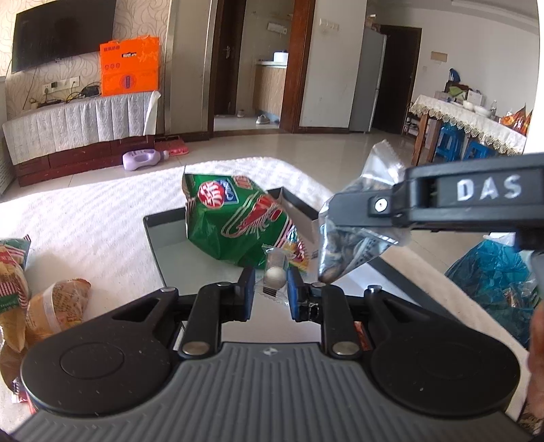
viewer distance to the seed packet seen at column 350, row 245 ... 14 centimeters
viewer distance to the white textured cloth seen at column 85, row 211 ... 29 centimeters
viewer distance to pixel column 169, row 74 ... 177 centimeters
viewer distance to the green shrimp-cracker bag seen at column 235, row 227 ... 20 centimeters
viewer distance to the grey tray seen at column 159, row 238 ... 24 centimeters
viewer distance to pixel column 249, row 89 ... 345 centimeters
